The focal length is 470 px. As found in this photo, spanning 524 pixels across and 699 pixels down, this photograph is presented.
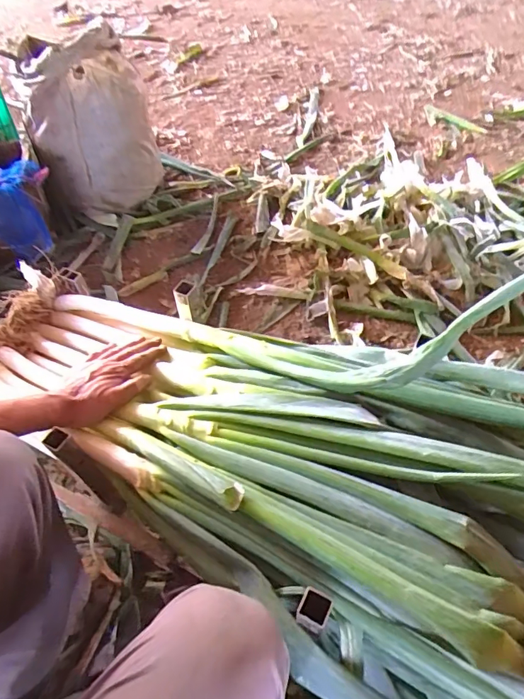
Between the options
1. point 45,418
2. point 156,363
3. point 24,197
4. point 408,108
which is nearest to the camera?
point 45,418

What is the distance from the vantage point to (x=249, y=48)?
206.4cm

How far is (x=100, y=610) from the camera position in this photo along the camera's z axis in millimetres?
761

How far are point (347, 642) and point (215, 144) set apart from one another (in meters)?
1.592

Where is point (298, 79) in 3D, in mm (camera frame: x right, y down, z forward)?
(148, -1105, 1925)

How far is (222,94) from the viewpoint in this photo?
1.862 m

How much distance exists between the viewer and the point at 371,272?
1.227 meters

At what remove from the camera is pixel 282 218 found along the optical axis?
1386 mm

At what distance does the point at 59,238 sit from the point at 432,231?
107.6 centimetres

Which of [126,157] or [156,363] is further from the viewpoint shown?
[126,157]

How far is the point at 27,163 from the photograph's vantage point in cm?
127.2

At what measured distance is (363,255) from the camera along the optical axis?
1.249 meters

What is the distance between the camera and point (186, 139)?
1.709 metres

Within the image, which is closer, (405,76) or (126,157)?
(126,157)

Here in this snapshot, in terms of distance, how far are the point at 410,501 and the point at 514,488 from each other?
98 millimetres

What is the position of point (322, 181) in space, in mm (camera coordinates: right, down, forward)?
(186, -515, 1440)

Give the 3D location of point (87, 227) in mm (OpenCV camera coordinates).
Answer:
(-509, -358, 1378)

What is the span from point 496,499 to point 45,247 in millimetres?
1196

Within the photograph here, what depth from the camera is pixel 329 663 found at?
0.436m

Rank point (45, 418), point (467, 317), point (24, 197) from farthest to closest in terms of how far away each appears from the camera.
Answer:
point (24, 197)
point (45, 418)
point (467, 317)

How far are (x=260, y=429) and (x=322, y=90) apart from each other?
68.60 inches

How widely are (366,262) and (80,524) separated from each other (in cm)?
89.9

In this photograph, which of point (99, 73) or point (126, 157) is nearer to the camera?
point (99, 73)
